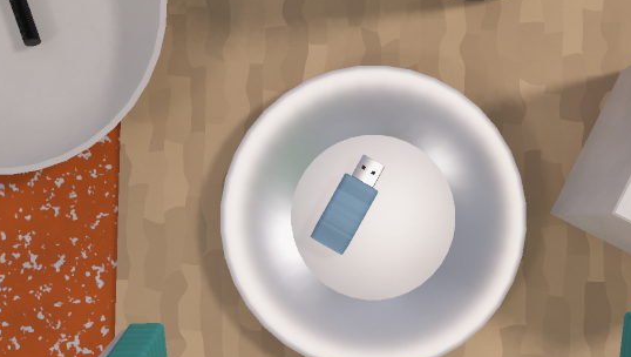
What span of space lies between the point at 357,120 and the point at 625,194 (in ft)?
0.43

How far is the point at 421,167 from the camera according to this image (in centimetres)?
28.9

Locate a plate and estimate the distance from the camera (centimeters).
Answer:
(408, 236), 28.8 centimeters

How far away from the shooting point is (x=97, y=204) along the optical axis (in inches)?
12.50

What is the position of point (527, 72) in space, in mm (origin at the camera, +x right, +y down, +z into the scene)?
(106, -53, 288)

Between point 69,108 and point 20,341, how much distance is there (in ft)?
0.40

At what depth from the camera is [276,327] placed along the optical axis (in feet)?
0.93

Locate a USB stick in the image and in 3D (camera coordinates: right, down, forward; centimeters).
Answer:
(348,206), at (1.6, 1.3, 28.2)

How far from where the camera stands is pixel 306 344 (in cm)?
28.1

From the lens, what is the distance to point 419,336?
10.86 inches

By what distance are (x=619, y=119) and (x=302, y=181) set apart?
0.15 meters

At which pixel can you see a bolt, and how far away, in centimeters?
(18, 0), 31.2 centimeters

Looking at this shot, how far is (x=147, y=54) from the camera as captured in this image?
11.59 inches

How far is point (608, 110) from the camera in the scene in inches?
10.58

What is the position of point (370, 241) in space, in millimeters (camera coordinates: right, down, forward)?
(27, 31, 290)

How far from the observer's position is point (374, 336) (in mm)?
280
